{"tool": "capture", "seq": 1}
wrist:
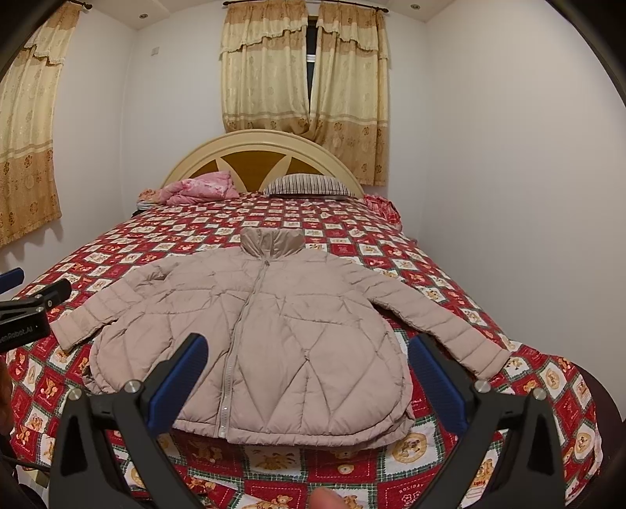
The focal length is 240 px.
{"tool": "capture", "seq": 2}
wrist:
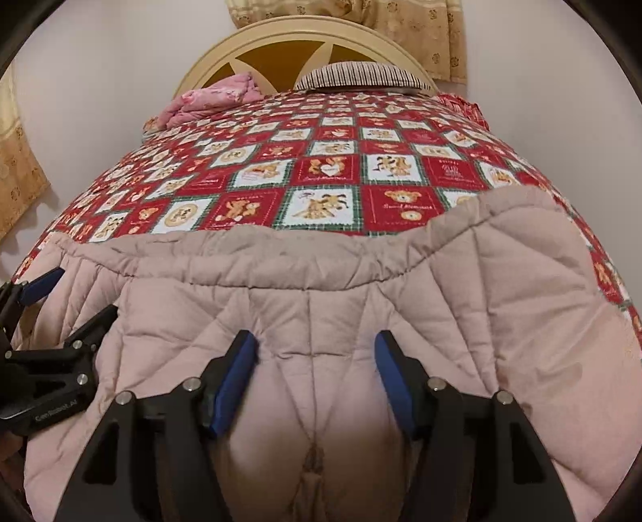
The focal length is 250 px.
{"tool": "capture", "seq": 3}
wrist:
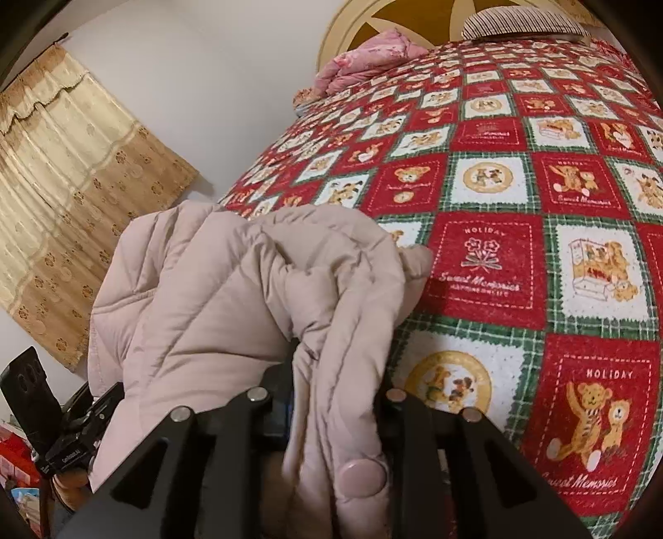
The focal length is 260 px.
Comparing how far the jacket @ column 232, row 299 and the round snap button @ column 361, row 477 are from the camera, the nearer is the round snap button.
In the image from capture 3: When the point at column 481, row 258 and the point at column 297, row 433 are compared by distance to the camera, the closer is the point at column 297, row 433.
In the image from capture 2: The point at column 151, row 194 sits 1.1 ft from the camera.
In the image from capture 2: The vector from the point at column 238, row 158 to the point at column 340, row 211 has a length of 0.8 ft.
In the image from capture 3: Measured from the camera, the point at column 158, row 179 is 3.8 ft away.
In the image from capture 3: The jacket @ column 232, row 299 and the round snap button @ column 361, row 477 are 0.3 ft apart.
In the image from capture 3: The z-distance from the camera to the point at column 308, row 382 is 0.3 ft.
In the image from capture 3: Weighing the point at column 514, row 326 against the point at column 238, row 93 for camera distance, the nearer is the point at column 514, row 326.
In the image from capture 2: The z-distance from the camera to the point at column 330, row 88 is 3.0 ft.
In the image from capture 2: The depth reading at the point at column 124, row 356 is 0.4 ft.
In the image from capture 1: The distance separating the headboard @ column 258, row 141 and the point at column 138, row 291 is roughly 5.4 ft.
